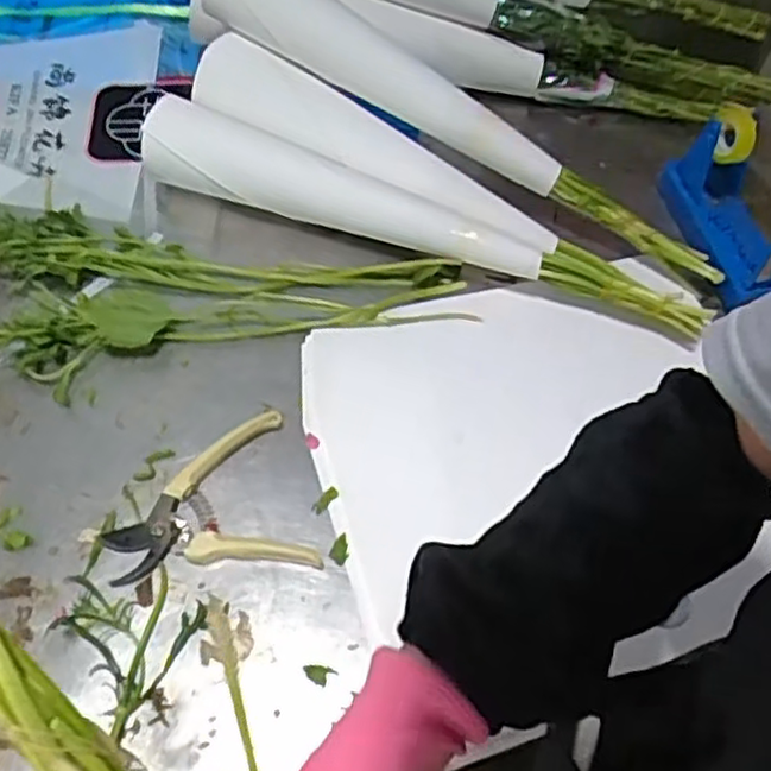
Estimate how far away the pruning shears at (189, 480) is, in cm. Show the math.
Opposite edges: (278, 411), (110, 585)
Physical span across the line of sight ≈ 18.8 cm
Apparent span = √((278 - 110)² + (585 - 411)²) = 242 px
Focal length ≈ 820 px
Distance = focal length · physical span / apparent span = 820 · 18.8 / 242 = 63.7 cm
